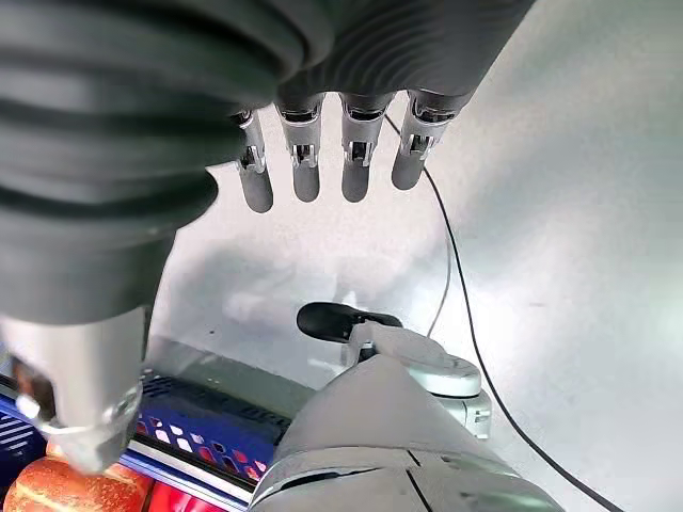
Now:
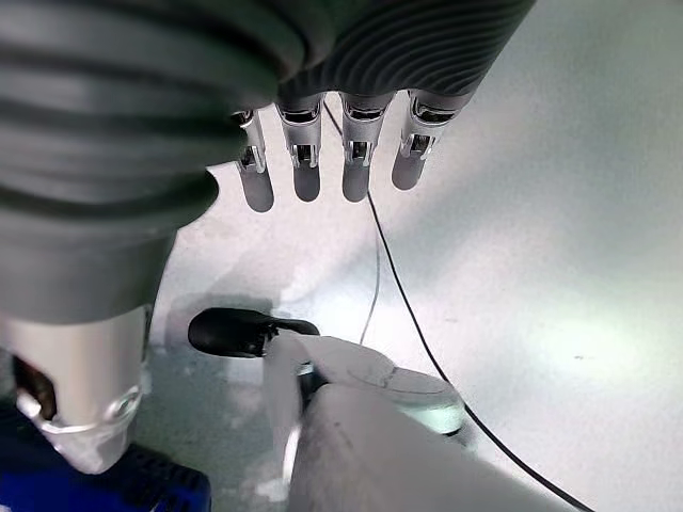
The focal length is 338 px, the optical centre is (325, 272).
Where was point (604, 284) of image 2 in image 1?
out of view
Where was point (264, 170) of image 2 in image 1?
on the gripper
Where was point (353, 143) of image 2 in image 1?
on the gripper
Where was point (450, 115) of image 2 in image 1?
on the gripper
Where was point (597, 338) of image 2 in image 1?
out of view
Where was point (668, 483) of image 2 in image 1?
out of view
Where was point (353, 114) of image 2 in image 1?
on the gripper
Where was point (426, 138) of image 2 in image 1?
on the gripper
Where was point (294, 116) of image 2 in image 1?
on the gripper
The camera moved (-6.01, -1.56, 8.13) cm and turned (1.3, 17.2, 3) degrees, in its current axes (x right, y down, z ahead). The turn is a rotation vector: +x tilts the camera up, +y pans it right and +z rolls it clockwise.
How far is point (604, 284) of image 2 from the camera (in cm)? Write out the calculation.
Same point in image 1: out of view, so can't triangulate
Depth ≈ 65.3 cm
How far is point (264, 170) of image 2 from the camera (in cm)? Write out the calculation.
Same point in image 1: it moves with the camera, so can't triangulate
Depth ≈ 16.9 cm
